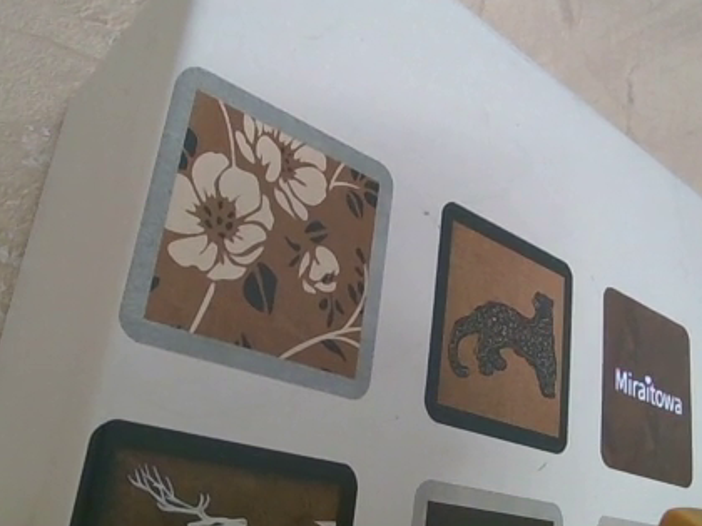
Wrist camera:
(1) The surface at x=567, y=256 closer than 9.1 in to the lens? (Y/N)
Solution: Y
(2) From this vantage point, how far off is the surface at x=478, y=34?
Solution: 5.3 in
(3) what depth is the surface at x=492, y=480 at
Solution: 4.4 in
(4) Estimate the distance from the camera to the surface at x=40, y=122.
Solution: 6.3 in
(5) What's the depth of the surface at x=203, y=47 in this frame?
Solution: 3.7 in
